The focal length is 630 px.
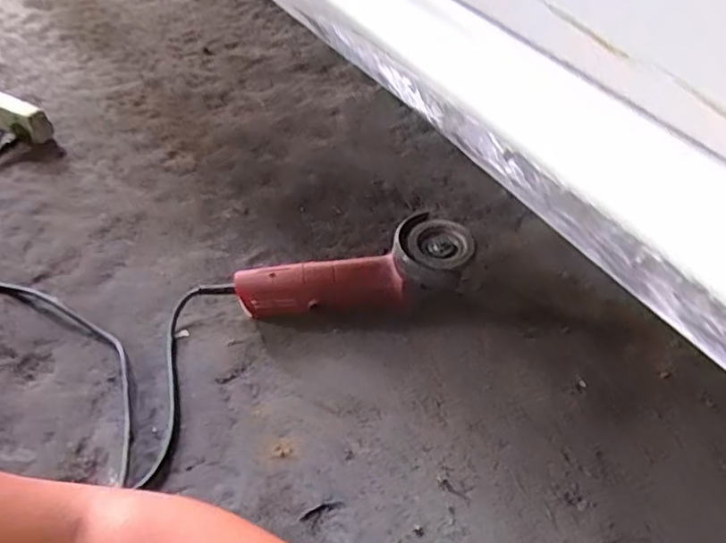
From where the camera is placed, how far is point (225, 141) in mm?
973

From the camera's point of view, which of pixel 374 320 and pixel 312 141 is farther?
pixel 312 141

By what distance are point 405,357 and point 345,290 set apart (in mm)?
104

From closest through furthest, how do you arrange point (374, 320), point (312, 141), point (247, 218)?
point (374, 320), point (247, 218), point (312, 141)

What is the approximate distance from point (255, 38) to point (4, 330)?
66.4 centimetres

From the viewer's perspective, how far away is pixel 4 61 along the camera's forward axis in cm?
125.3

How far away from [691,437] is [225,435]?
1.633ft

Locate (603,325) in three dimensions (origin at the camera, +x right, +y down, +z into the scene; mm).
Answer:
(295, 66, 774)

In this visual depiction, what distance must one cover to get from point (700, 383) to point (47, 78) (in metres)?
1.200

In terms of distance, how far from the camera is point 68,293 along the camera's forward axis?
2.656 feet

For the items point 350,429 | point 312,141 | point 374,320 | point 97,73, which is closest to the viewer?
point 350,429

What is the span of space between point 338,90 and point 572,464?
682 mm

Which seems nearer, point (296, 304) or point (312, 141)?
point (296, 304)

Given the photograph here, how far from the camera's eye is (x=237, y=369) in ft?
2.362

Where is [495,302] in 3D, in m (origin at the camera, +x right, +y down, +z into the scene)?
(0.165, 0.038, 0.787)

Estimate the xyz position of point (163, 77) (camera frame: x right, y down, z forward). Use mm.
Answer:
(-355, -346, 1127)

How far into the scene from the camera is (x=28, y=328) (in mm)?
757

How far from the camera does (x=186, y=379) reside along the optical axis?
0.717 metres

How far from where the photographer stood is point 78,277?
814 millimetres

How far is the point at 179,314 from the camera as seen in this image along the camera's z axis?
30.43 inches

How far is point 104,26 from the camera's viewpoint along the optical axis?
1.316 m

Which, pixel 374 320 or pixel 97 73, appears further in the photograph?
pixel 97 73

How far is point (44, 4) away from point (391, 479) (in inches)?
55.41
